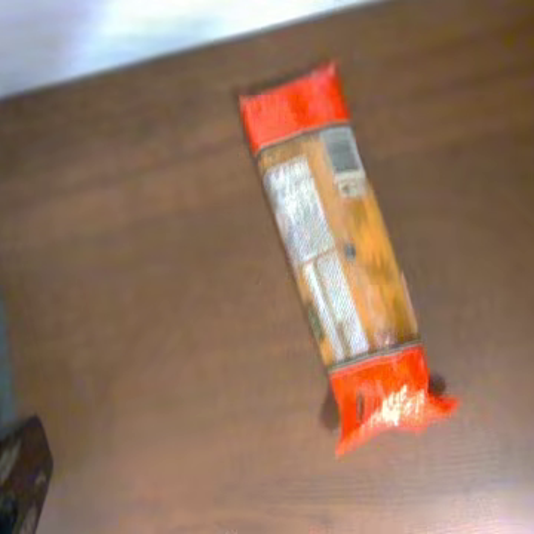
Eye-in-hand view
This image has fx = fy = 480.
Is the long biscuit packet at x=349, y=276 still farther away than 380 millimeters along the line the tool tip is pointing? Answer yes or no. No.
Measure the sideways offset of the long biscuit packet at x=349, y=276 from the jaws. Estimate: 31 millimeters to the right.
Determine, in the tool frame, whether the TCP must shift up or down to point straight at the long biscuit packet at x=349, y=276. Move down.
